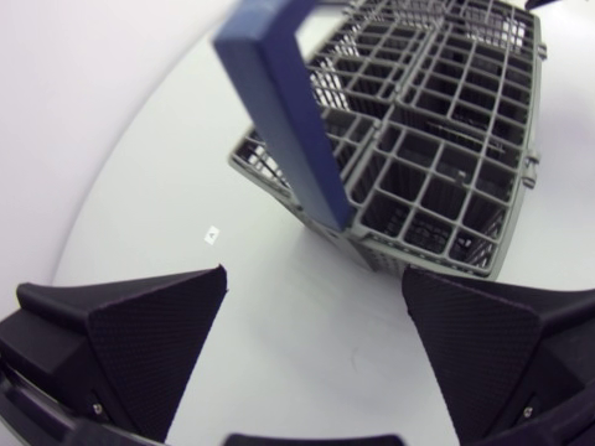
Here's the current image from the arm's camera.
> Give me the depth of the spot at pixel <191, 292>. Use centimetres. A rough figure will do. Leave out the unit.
8
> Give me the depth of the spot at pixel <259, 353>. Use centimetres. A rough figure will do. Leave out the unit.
23
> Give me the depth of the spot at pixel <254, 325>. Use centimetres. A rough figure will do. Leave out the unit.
24
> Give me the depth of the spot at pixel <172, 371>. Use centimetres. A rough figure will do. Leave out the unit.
7
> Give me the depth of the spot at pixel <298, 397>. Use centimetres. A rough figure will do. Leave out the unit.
21
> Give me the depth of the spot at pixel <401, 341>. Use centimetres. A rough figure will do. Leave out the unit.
19
